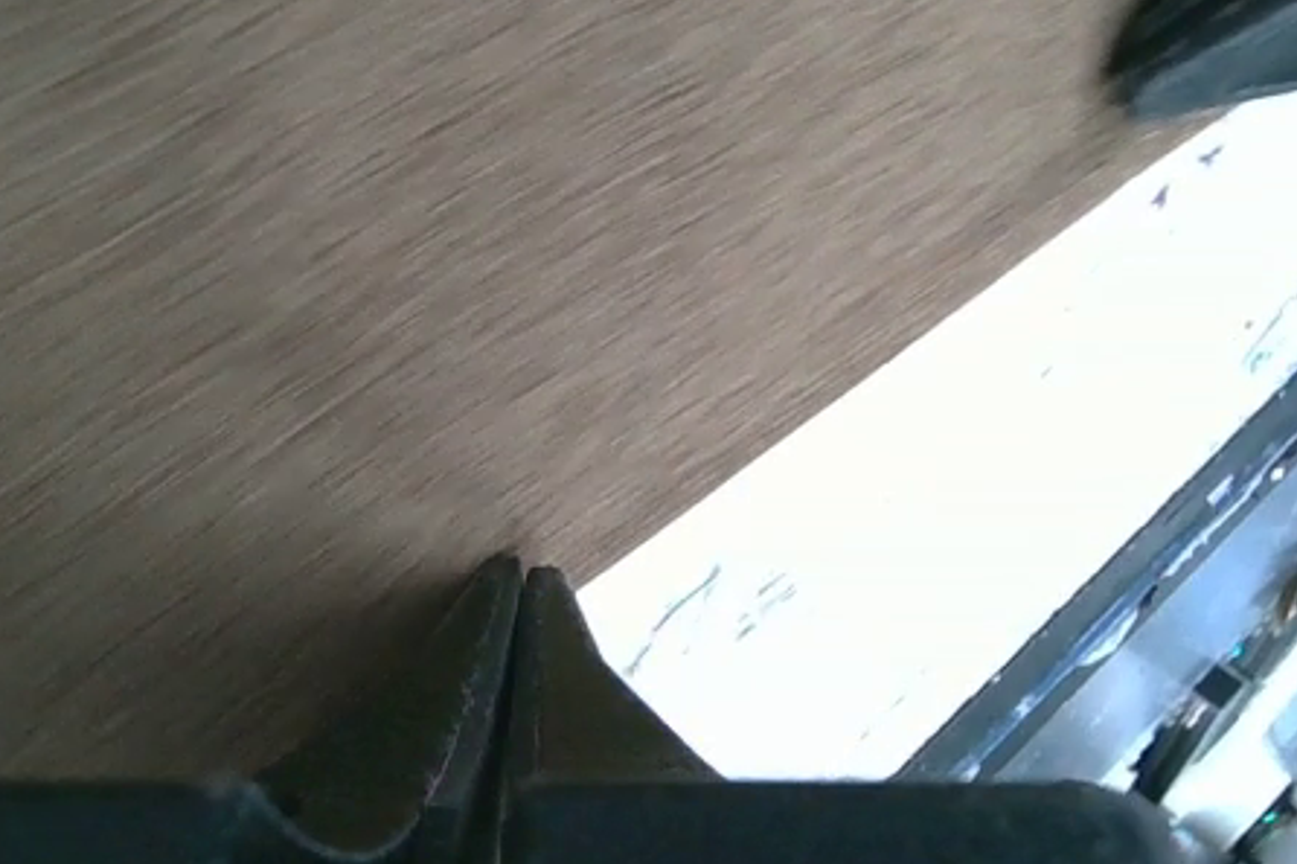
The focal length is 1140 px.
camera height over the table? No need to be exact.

82mm

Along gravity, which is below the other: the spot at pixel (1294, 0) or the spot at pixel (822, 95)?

the spot at pixel (822, 95)

